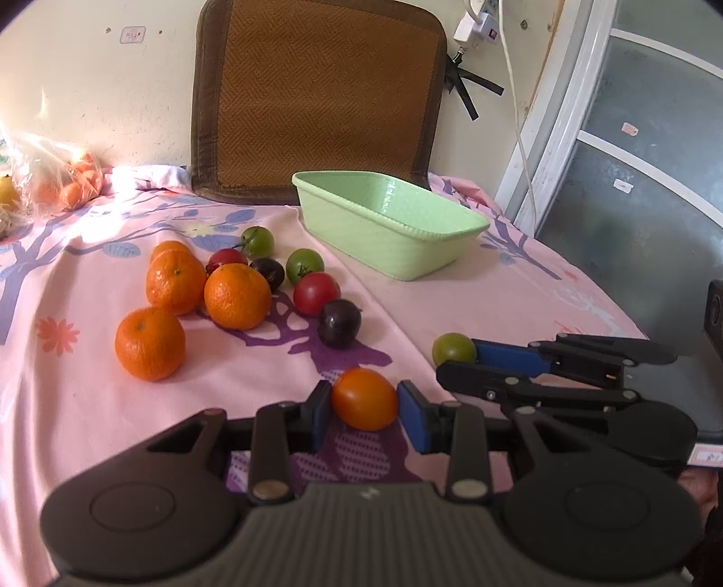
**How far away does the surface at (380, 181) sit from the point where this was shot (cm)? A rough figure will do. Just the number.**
40

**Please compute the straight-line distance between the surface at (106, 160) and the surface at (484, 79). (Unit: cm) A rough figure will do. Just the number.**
64

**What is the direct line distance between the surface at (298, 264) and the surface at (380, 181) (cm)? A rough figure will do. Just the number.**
23

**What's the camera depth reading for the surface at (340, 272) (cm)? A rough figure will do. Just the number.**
27

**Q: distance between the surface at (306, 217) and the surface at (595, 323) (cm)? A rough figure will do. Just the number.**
35

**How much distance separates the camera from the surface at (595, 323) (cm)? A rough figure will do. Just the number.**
35

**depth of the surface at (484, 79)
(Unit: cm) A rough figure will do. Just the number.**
49

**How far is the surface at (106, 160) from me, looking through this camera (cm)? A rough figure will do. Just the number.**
31

